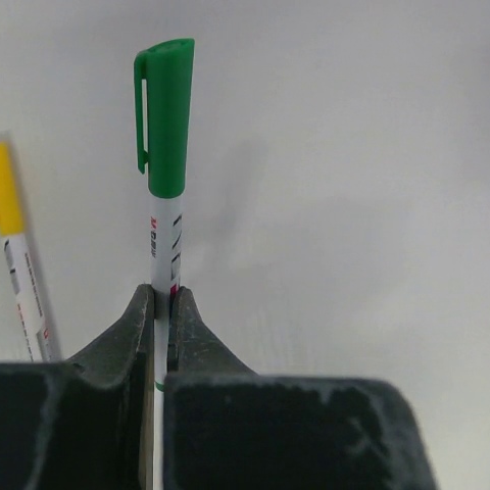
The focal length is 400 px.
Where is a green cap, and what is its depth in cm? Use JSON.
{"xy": [164, 63], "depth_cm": 9.2}
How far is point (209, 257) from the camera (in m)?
0.211
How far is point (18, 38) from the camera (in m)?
0.178
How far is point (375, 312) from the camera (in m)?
0.237
